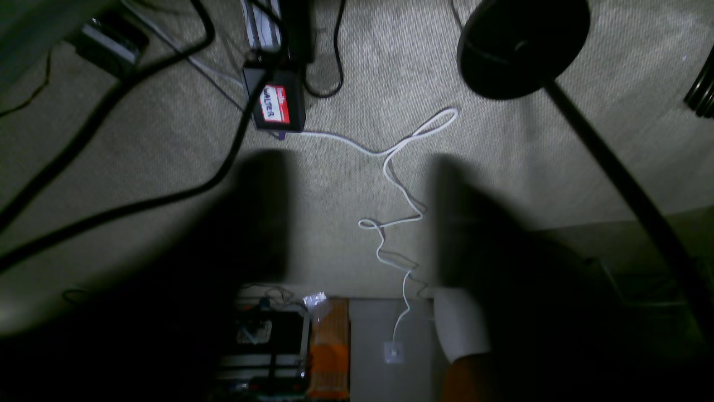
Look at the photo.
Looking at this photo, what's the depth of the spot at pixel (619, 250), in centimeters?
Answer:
Its depth is about 115.7 centimeters.
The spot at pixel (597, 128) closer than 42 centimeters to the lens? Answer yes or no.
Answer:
no
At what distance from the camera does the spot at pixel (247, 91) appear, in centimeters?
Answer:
That's 54.1 centimeters.
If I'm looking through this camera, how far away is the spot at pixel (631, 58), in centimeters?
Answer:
57.3 centimeters, roughly.
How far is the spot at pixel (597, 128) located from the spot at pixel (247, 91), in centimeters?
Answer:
They're about 76.8 centimeters apart.
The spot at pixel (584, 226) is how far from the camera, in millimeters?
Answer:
The depth is 1024 millimeters.
